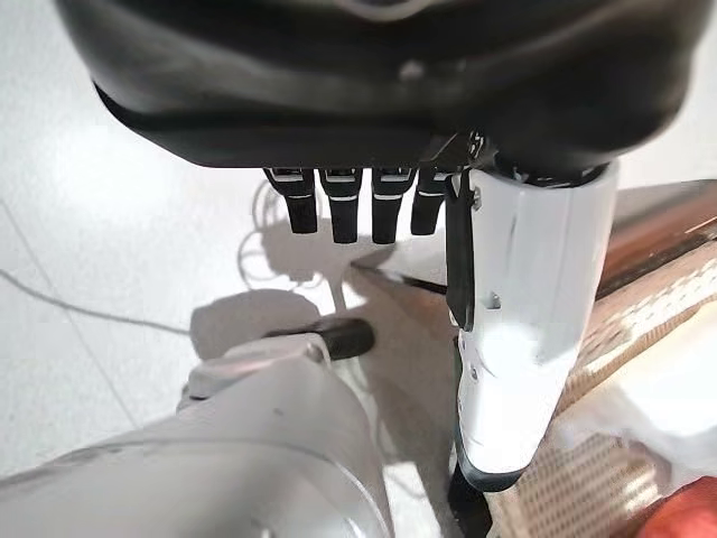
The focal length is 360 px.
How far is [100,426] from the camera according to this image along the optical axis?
51.9cm

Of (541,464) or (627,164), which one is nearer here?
(541,464)

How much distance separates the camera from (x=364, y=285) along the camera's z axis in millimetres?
603

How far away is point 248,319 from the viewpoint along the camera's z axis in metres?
0.564

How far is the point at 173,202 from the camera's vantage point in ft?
1.791

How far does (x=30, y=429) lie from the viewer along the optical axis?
50.1 cm

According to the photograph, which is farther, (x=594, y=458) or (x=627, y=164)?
(x=627, y=164)

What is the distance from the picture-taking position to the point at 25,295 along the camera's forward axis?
503 mm

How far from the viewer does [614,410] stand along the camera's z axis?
0.256 m

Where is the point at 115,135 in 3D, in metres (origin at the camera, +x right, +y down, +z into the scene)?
(-0.370, -0.188, 0.532)

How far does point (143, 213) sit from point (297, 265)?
0.772ft

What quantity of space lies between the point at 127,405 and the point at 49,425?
10.1 cm

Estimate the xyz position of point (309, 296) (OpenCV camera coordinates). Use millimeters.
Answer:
(-95, 53, 584)

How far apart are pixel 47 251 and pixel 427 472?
2.212 ft

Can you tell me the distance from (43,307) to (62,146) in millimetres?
230

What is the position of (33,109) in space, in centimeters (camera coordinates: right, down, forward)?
(-47.5, -21.8, 51.0)

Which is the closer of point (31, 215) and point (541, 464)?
point (541, 464)

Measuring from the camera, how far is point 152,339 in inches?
21.09

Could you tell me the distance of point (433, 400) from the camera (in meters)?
0.621

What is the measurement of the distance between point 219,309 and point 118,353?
149 mm

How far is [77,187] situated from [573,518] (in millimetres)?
696
